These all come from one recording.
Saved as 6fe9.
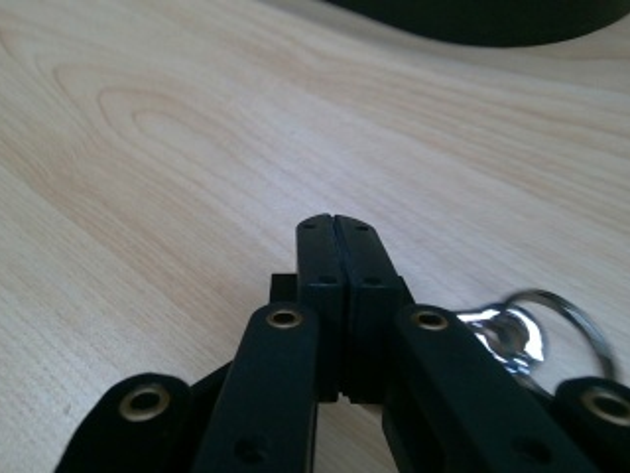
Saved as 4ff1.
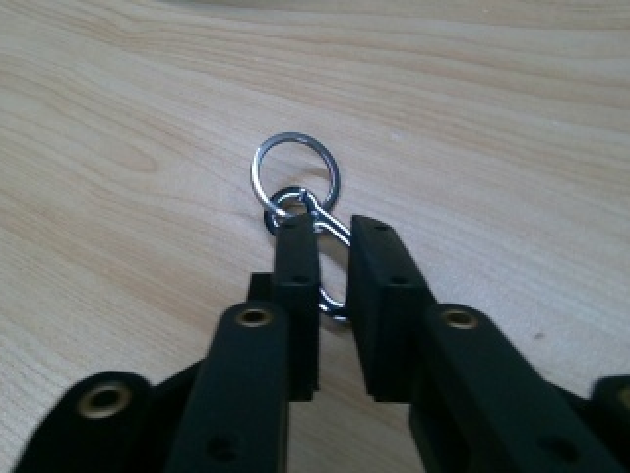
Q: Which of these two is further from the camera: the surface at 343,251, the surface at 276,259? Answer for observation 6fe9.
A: the surface at 276,259
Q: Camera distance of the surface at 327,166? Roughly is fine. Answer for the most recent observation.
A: around 15 cm
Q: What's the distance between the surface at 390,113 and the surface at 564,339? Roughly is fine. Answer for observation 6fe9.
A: around 9 cm
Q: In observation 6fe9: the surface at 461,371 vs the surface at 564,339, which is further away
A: the surface at 564,339
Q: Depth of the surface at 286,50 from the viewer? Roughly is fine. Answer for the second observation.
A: around 18 cm
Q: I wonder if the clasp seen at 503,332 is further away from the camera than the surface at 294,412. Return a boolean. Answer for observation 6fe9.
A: true
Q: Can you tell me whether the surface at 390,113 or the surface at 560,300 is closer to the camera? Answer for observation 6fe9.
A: the surface at 560,300
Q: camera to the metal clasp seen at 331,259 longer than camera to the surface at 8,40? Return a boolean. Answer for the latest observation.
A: false
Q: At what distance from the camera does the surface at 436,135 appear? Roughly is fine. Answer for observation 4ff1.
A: around 15 cm
